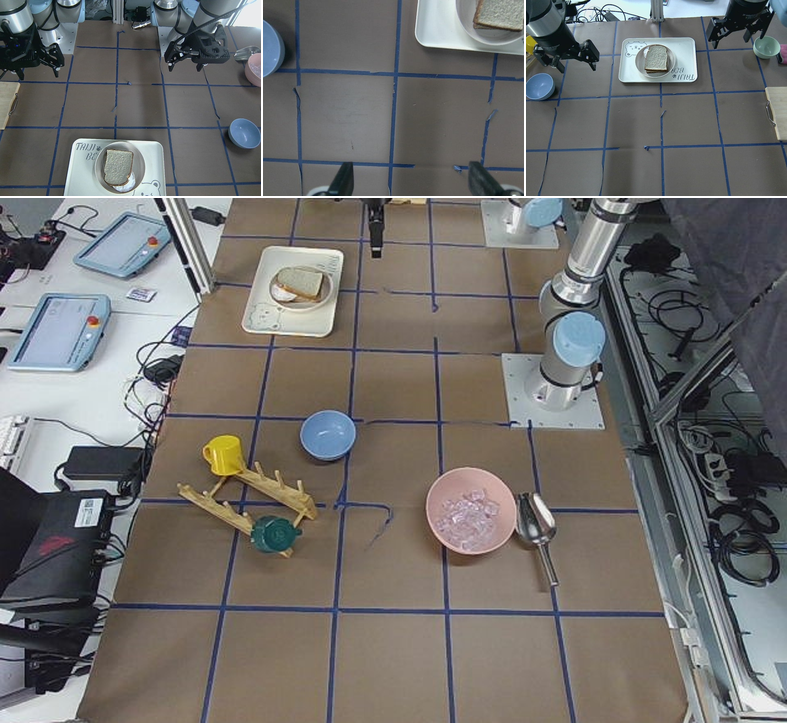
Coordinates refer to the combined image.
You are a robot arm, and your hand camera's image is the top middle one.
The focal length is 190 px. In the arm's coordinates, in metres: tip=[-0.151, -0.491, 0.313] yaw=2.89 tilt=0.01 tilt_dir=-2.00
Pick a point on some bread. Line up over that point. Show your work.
Bread: at (497, 14)
Where the gripper would land: (400, 108)
Gap right in the picture ≈ 0.216 m
Gap up in the picture ≈ 0.211 m
Picture right, in the arm's axes = (cos(yaw), sin(yaw)) = (cos(2.89), sin(2.89)) = (-0.969, 0.249)
Picture up, in the arm's axes = (-sin(yaw), cos(yaw)) = (-0.249, -0.969)
Move = gap right × picture right + gap up × picture up = 0.216 × (-0.969, 0.249) + 0.211 × (-0.249, -0.969) = (-0.262, -0.151) m
New position = tip + move = (-0.151, -0.491) + (-0.262, -0.151) = (-0.413, -0.642) m
Length of the move = √((-0.262)² + (-0.151)²) = 0.302 m
Already lined up (within 0.02 m)? 0.302 ≥ 0.02, so no
